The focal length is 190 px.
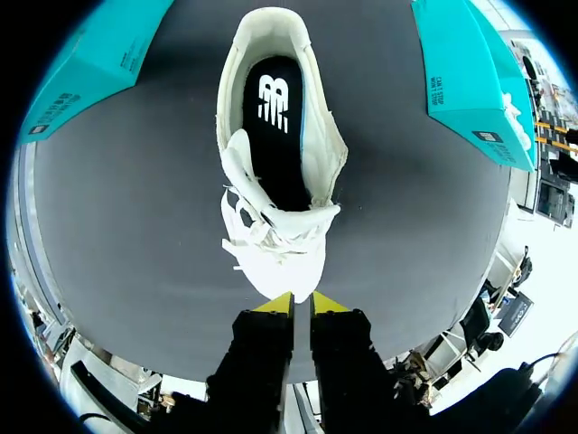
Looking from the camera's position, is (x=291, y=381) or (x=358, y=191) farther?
(x=291, y=381)

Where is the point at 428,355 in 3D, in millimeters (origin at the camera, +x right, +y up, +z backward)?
(2559, -2721, -2519)

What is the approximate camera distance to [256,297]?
0.843 feet

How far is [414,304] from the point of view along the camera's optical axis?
1.197 feet

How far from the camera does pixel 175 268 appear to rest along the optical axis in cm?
21.7

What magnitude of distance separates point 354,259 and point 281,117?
8.44 inches

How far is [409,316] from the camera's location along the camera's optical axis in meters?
0.382

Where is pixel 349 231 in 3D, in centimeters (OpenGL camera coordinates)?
(6.2, -1.3, -25.4)

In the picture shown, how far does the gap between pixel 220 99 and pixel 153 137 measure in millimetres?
132

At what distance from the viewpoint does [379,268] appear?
291 millimetres

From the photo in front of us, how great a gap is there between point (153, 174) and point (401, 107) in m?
0.340

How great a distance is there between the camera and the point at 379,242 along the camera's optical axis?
273mm

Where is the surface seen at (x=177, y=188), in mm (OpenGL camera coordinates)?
(-149, 40, -186)

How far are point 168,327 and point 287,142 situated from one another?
0.368 meters

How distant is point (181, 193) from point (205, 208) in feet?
0.117

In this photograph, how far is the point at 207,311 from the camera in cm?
24.9

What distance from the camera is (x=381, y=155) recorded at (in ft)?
0.746

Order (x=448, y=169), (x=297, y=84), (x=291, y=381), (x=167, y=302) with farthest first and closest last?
(x=291, y=381)
(x=448, y=169)
(x=167, y=302)
(x=297, y=84)

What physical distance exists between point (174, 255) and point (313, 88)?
24.9 cm

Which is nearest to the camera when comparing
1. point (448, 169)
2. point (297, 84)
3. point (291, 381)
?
point (297, 84)

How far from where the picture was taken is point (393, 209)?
25.9 cm

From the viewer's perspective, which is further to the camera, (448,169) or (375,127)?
(448,169)

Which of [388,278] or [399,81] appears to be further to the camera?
[388,278]
